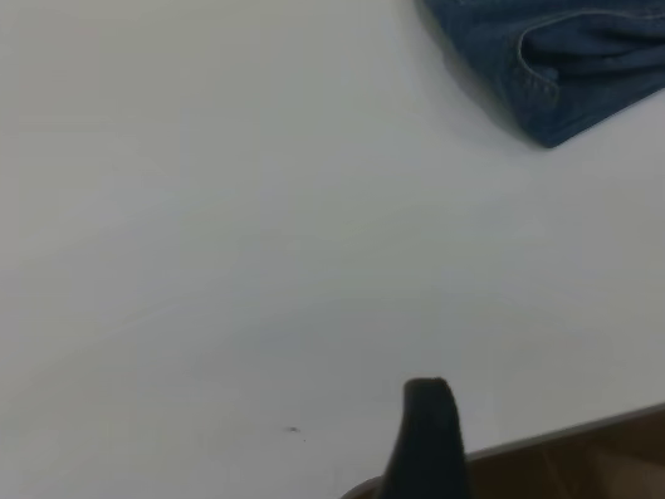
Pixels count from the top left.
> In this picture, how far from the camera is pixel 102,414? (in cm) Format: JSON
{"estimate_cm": 40.4}
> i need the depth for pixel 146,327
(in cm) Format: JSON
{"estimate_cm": 43.1}
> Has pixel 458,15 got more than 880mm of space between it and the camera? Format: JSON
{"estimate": false}
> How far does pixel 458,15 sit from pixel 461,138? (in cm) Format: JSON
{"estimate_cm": 7.8}
